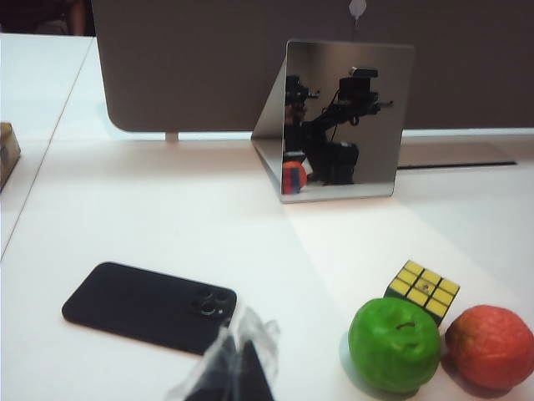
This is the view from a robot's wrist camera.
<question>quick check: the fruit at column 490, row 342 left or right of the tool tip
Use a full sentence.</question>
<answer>In the photo, the fruit at column 490, row 342 is found to the right of the gripper.</answer>
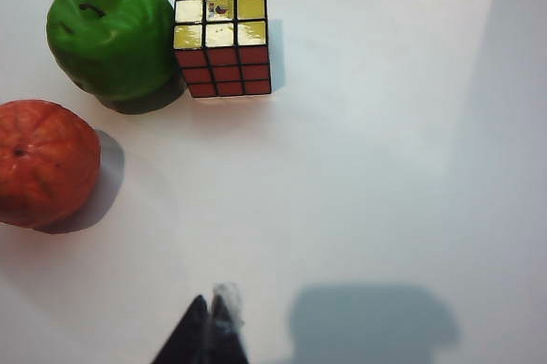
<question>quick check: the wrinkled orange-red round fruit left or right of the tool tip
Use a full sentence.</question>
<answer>In the photo, the wrinkled orange-red round fruit is found to the left of the gripper.</answer>
